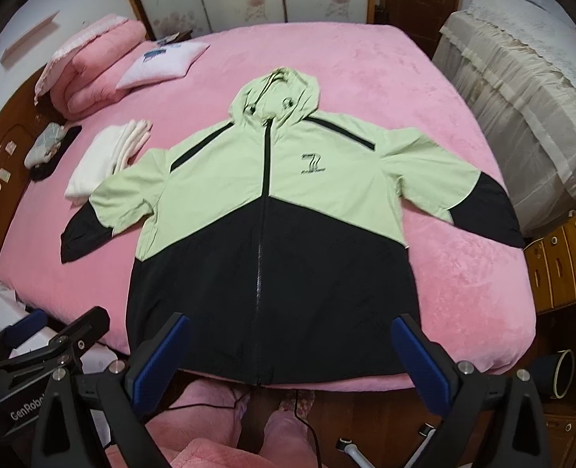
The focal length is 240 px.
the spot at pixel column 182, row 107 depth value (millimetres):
655
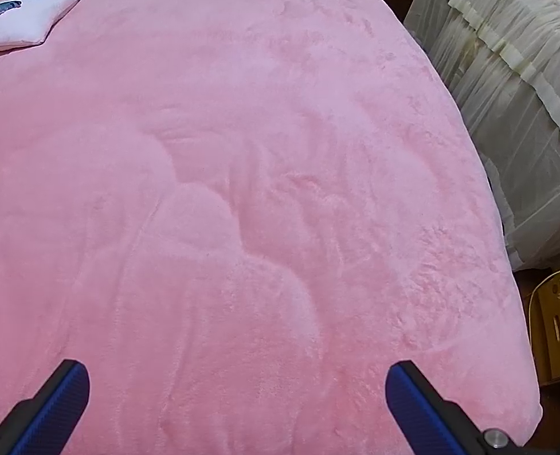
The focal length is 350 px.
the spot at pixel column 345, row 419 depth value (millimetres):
341
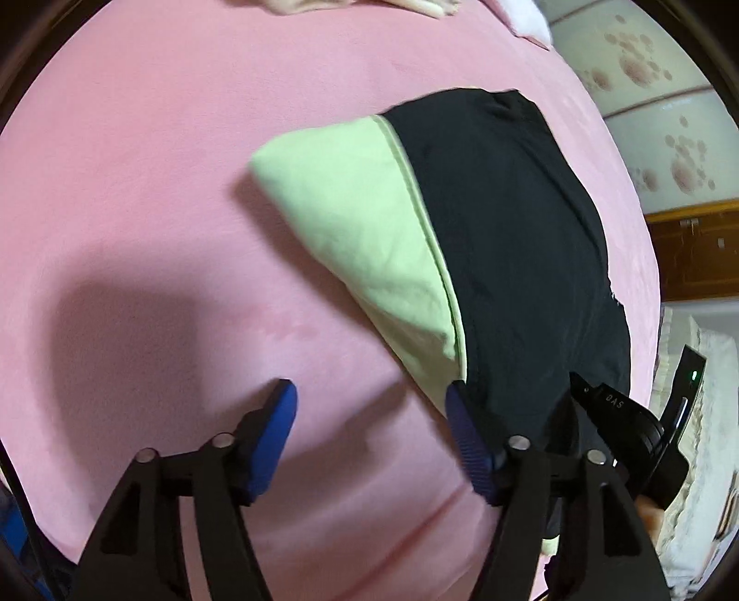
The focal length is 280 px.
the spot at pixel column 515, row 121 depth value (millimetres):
189
